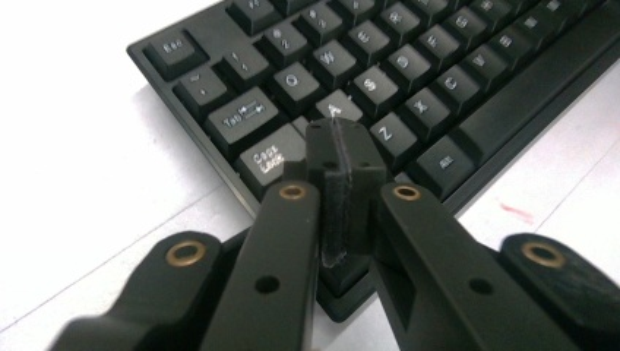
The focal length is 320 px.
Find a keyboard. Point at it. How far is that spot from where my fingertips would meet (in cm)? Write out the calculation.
Where the fingertips would meet: pixel (324, 161), depth ≈ 10.8 cm
Keyboard: pixel (455, 73), depth ≈ 12.7 cm
Forward = object depth − fingertip depth = 12.7 − 10.8 = 1.9 cm
Right of the fingertips ≈ 5.4 cm
Down from the fingertips ≈ -3.6 cm
Distance = √(forward² + right² + down²) = √(1.9² + 5.4² + (-3.6)²) = 6.8 cm
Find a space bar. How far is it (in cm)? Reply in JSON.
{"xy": [493, 123], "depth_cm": 12.2}
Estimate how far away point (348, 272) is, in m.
0.097
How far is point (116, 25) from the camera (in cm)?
14.6
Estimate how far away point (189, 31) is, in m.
0.127
